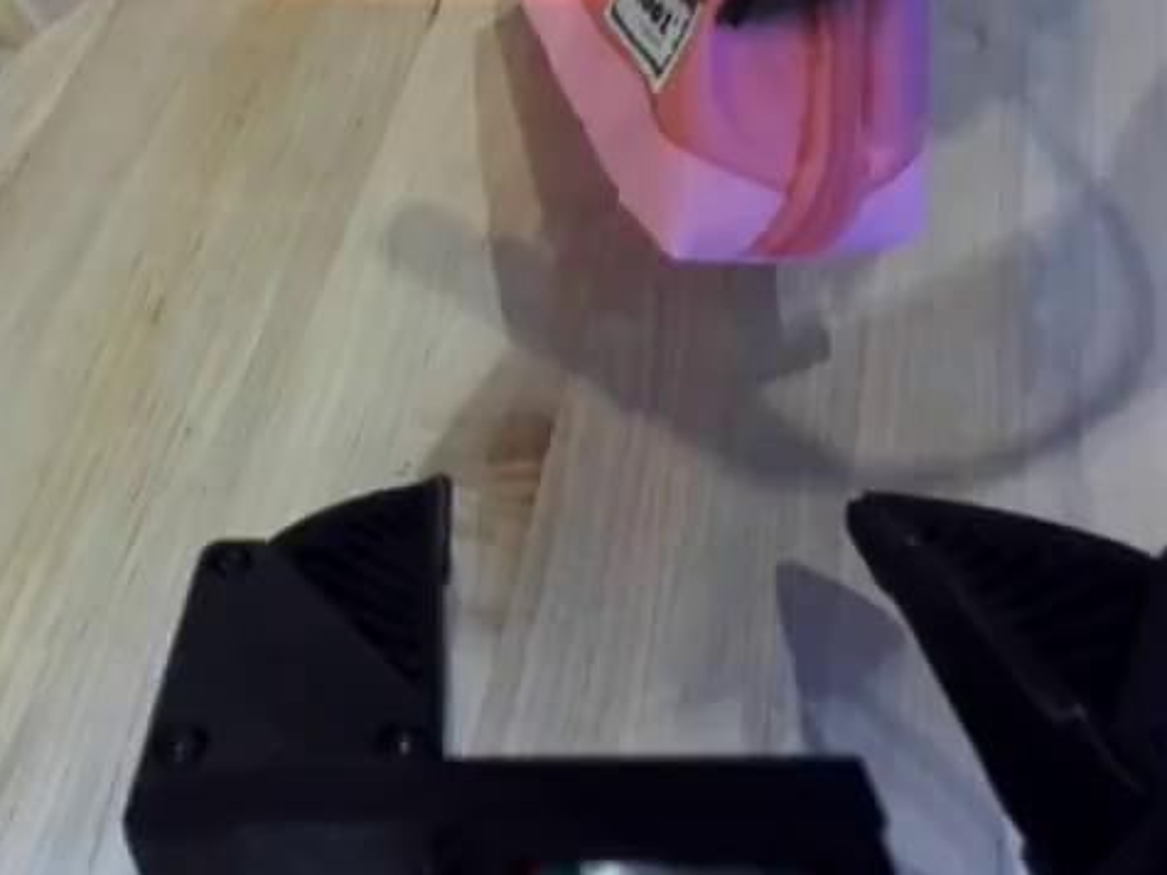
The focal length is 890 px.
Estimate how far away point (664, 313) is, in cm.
30.2
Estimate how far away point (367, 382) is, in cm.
29.9
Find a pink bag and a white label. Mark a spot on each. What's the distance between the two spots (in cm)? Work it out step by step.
Pink bag: at (753, 119), depth ≈ 19.7 cm
White label: at (667, 35), depth ≈ 20.2 cm
Offset across the image ≈ 2.7 cm
Depth offset = 20.2 - 19.7 = 0.5 cm
Straight-line distance = √(offset across the image² + depth offset²) = √(2.7² + 0.5²) = 2.7 cm
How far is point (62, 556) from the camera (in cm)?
28.1
